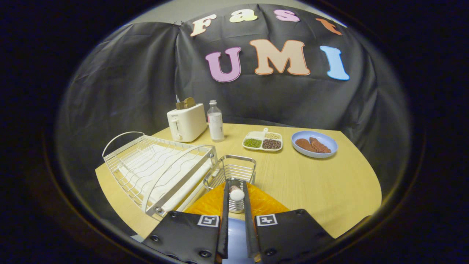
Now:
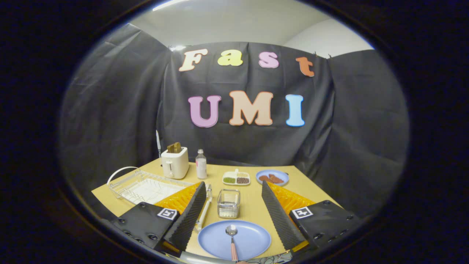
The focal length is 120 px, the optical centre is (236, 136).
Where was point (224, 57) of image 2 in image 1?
[235, 15]
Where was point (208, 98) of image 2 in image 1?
[226, 51]
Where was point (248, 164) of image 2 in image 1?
[283, 124]
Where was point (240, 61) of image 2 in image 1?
[254, 16]
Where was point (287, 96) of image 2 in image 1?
[321, 47]
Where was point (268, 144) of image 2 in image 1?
[307, 100]
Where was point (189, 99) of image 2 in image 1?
[207, 57]
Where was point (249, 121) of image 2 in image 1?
[280, 70]
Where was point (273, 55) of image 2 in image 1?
[289, 12]
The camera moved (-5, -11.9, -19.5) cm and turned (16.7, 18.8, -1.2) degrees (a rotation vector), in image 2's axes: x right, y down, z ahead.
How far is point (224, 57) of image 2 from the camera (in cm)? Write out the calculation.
Match in image 1: (235, 15)
Lens distortion: too large to triangulate
Estimated depth ≈ 90.1 cm
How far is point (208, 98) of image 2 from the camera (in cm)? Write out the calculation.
Match in image 1: (226, 51)
Lens distortion: too large to triangulate
Estimated depth ≈ 94.9 cm
